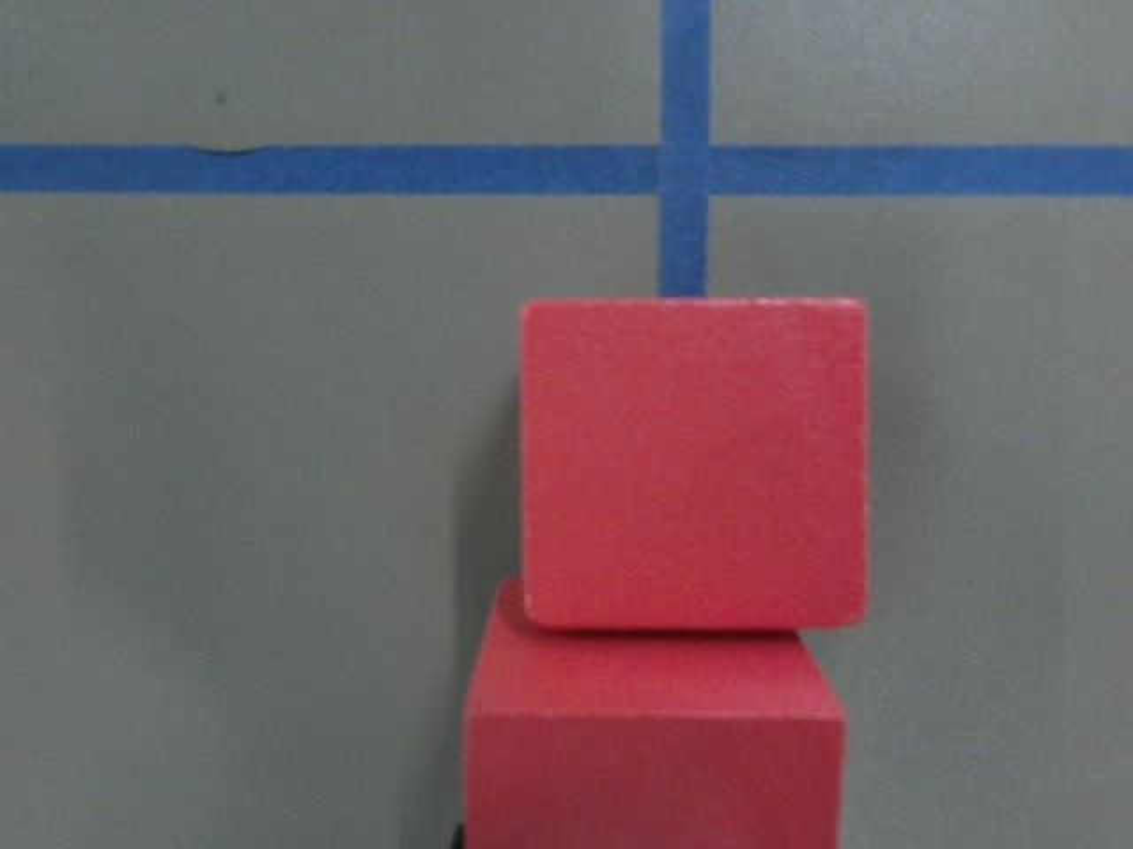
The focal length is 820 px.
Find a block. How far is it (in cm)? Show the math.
Pixel: (694, 425)
Endpoints: (523, 464), (866, 464)
Size in pixels = 866 - 523 = 343 px
Physical size ≈ 5.1 cm
Distance = focal length * physical size / size in pixels = 820 * 5.1 / 343 = 12.2 cm
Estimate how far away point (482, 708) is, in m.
0.109
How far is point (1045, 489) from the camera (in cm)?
16.7
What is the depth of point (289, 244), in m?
0.174
